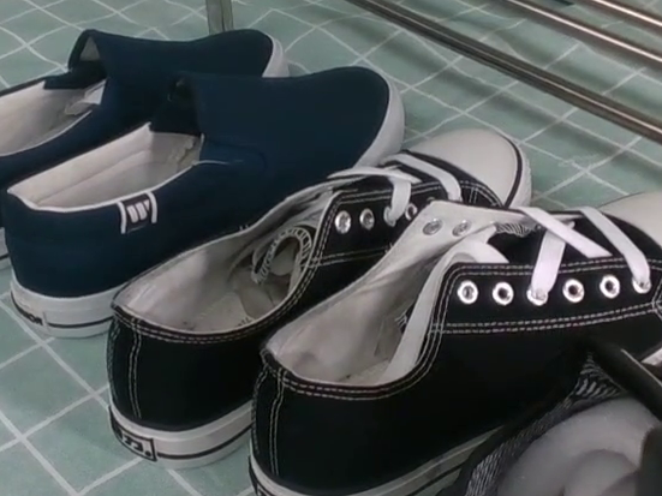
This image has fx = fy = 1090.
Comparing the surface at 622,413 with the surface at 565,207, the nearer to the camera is the surface at 622,413.
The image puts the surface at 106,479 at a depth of 48.4 centimeters.
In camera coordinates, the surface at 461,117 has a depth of 72.7 centimeters.
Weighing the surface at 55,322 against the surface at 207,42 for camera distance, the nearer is the surface at 55,322.
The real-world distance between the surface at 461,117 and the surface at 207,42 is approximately 17.6 centimeters.
